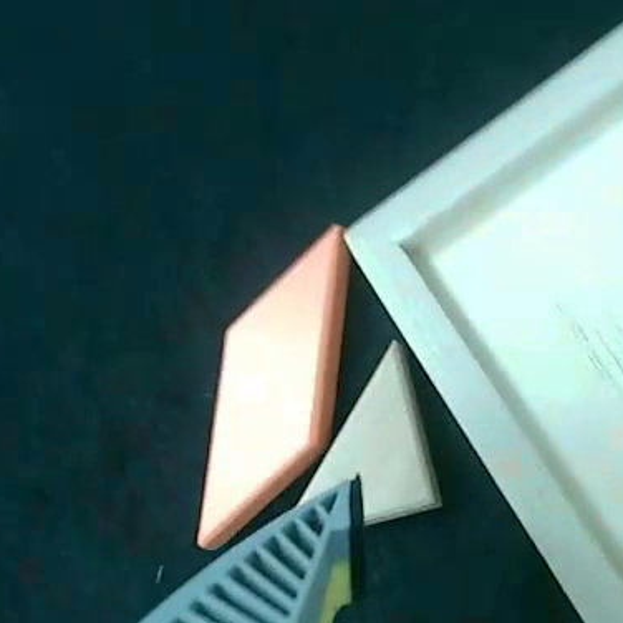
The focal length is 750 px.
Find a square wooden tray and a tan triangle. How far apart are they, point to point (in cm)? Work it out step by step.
Square wooden tray: at (584, 274), depth: about 15.1 cm
Tan triangle: at (380, 443), depth: about 15.0 cm
Gap across the image: about 5.3 cm
Depth gap = 15.1 - 15.0 = 0.1 cm
Distance = sqrt(gap across the image^2 + depth gap^2) = sqrt(5.3^2 + 0.1^2) = 5.3 cm
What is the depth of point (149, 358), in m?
0.182
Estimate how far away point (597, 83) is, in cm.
15.2
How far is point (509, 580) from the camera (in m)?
0.145
